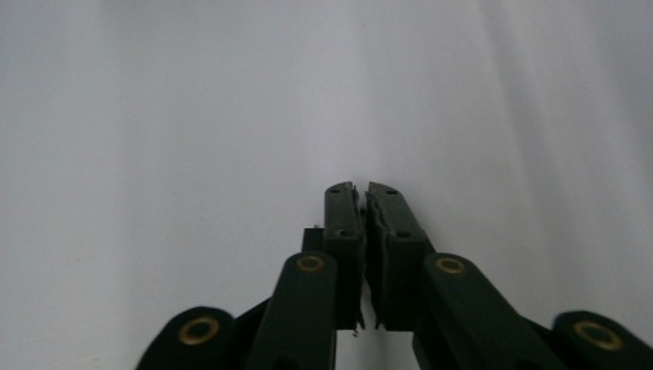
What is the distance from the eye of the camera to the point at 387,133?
4.80 inches

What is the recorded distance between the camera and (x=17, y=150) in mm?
141

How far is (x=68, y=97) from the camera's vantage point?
5.66 inches

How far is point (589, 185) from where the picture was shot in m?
0.11

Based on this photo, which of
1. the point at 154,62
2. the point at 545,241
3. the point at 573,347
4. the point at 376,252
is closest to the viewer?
the point at 573,347

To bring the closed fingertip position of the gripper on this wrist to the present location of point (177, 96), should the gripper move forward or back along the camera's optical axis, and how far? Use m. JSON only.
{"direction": "forward", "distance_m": 0.024}

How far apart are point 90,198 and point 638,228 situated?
195 mm

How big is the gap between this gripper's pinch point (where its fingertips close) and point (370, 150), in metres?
0.02

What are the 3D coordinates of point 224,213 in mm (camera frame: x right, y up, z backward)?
(-38, -11, -124)

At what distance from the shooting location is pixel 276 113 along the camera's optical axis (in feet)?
0.42

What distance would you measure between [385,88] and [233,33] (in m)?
0.07

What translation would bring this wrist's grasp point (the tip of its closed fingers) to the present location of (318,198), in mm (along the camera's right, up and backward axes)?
(-12, 2, -8)

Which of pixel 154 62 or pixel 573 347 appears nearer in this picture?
pixel 573 347

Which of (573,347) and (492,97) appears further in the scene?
(492,97)

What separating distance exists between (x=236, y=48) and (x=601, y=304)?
0.16 m

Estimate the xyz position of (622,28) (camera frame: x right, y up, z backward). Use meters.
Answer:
(0.105, 0.055, -0.118)

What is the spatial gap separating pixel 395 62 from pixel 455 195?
0.179 feet

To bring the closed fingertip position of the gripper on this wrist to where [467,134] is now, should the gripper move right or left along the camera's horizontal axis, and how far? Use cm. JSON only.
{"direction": "right", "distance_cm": 4.1}

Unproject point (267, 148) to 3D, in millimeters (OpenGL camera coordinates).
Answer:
(-22, 14, -127)

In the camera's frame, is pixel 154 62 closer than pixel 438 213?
No

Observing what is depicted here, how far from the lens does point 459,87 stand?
122mm

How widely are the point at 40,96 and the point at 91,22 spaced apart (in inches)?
1.57

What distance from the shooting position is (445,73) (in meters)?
0.12

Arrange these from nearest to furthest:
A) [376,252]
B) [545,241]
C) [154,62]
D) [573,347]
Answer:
[573,347] < [376,252] < [545,241] < [154,62]

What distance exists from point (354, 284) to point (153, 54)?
0.430 feet

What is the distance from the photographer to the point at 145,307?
0.396ft

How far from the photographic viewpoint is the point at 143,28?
14.6 cm
